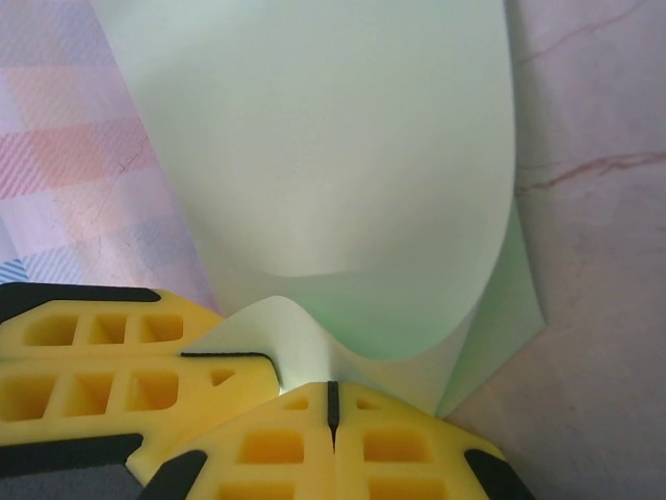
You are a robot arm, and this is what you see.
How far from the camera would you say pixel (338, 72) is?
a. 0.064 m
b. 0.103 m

a

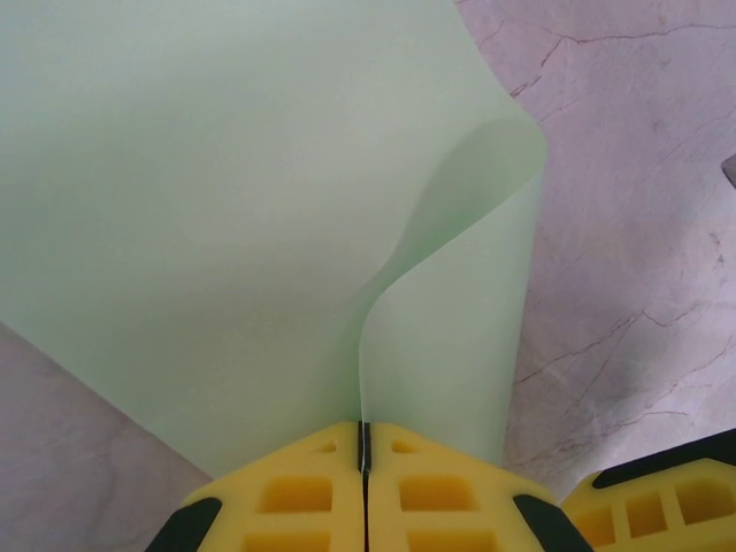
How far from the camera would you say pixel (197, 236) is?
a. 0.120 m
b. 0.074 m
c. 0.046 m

b

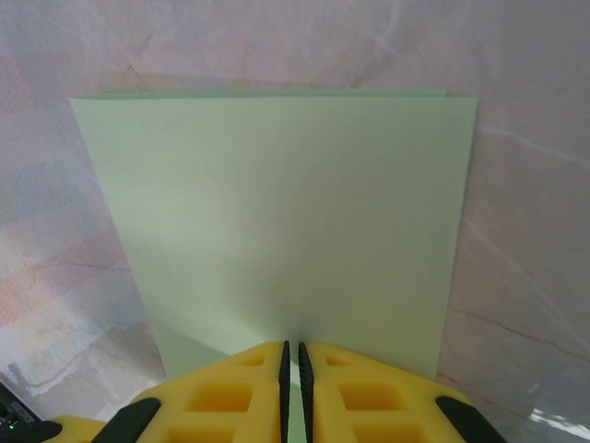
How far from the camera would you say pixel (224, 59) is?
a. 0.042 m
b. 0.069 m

b

